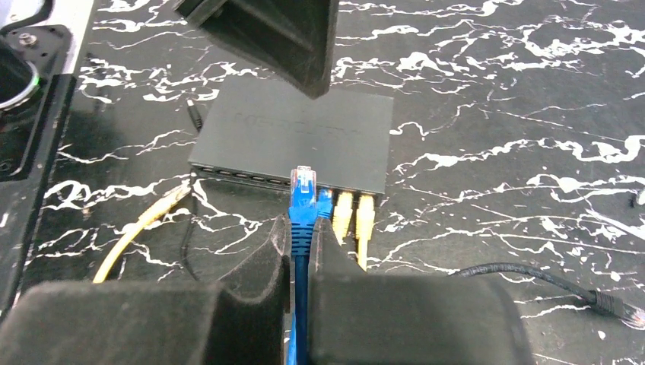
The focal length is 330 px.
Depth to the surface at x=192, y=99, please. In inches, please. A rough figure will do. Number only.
13
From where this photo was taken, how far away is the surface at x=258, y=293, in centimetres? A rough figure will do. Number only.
7
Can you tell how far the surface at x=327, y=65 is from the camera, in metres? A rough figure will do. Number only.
0.17
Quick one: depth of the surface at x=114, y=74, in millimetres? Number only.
341
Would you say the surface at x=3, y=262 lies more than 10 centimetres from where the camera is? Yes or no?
Yes
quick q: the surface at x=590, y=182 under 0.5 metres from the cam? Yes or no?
Yes
